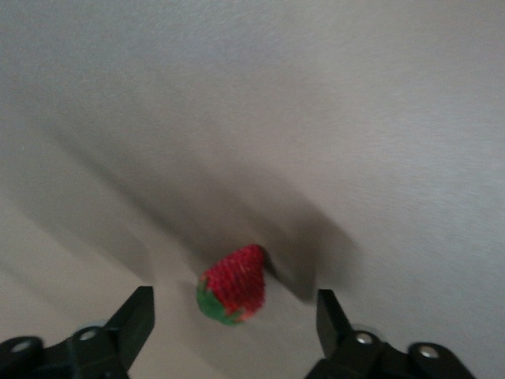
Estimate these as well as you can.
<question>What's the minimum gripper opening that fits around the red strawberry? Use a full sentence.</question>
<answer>The red strawberry measures 3.0 cm across.</answer>
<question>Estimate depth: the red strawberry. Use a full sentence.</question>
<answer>The camera depth at the red strawberry is 13.4 cm.</answer>
